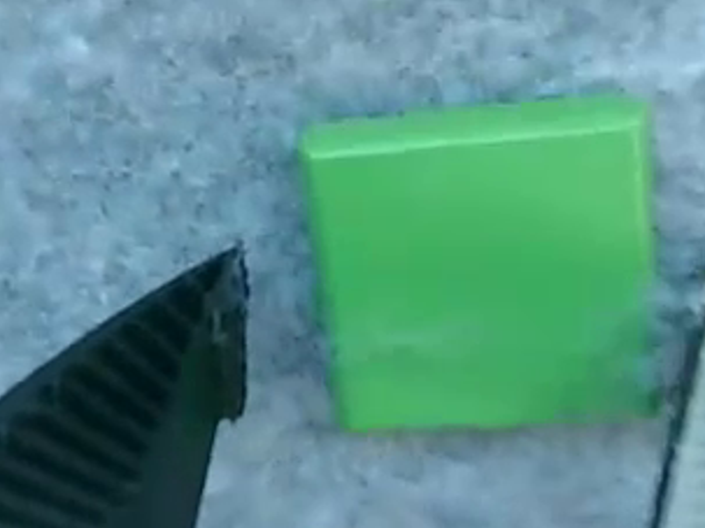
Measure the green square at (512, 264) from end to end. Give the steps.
Real size: about 3.4 cm
Edges: (319, 278), (651, 254)
Size in the image = sqrt((651 - 319)^2 + (278 - 254)^2) = 333 px
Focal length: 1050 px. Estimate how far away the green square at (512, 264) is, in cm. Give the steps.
Depth = focal length * real size / size in the image = 1050 * 3.4 / 333 = 10.7 cm
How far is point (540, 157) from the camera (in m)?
0.106
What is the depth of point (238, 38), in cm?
11.4
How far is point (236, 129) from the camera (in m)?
0.117
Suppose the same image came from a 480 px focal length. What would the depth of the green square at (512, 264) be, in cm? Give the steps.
Depth = focal length * real size / size in the image = 480 * 3.4 / 333 = 4.9 cm
